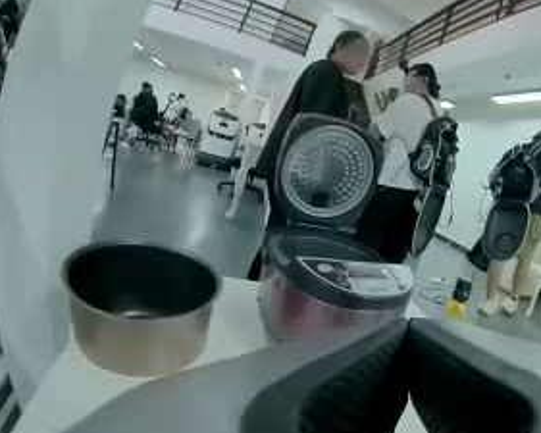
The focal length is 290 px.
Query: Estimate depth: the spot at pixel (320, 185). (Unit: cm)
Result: 72.3
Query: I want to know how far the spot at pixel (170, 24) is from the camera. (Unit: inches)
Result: 208.2
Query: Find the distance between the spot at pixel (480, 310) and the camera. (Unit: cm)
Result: 185.1
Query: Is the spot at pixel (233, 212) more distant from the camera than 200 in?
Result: no
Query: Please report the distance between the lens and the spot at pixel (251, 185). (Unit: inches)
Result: 164.6
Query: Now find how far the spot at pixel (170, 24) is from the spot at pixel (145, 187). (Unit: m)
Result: 3.915
